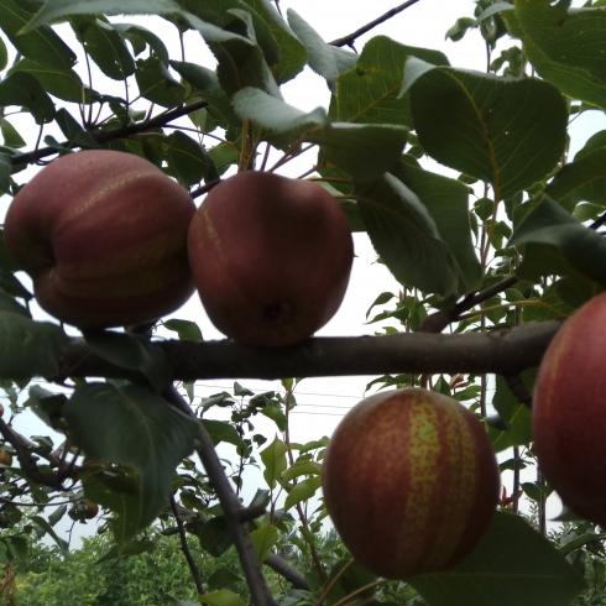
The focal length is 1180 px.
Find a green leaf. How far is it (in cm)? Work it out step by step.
Position in the image: (487, 124)
Endpoints: (403, 88), (562, 153)
Size in pixels = √((562 - 403)² + (153 - 88)²) = 172 px
Physical size ≈ 6.2 cm
Depth = focal length · physical size / size in pixels = 1180 · 6.2 / 172 = 42.5 cm
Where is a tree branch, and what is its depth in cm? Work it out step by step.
Position in the image: (113, 132)
Endpoints: (11, 162), (207, 105)
Size in pixels = √((207 - 11)² + (162 - 105)²) = 204 px
Physical size ≈ 9.9 cm
Depth = focal length · physical size / size in pixels = 1180 · 9.9 / 204 = 57.3 cm
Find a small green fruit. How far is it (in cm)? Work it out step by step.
Position in the image: (409, 482)
Endpoints: (407, 576), (409, 388)
Size in pixels = √((409 - 407)² + (576 - 388)²) = 188 px
Physical size ≈ 6.6 cm
Depth = focal length · physical size / size in pixels = 1180 · 6.6 / 188 = 41.4 cm
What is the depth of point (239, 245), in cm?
40.4
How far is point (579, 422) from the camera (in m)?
0.336
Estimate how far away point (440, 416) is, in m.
0.427
